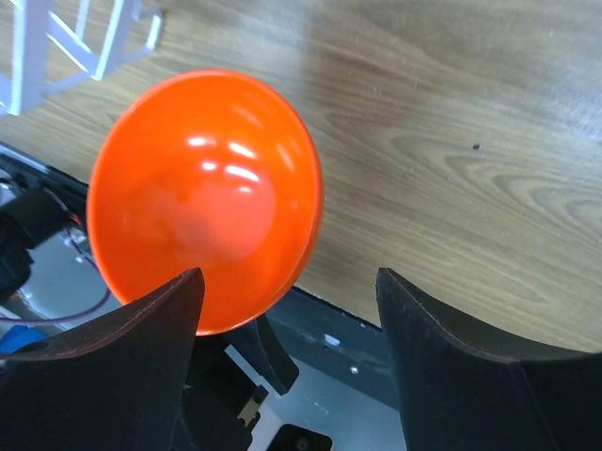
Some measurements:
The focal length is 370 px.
**Question:** i need the depth for the spot at pixel x=504, y=201
**Answer:** Maybe 223 mm.

**Question:** Estimate the camera's range to the spot at pixel x=534, y=200.
**Answer:** Roughly 215 mm.

**Question:** How distant is the spot at pixel x=71, y=42 from the spot at pixel x=309, y=188?
**Answer:** 197 mm or so.

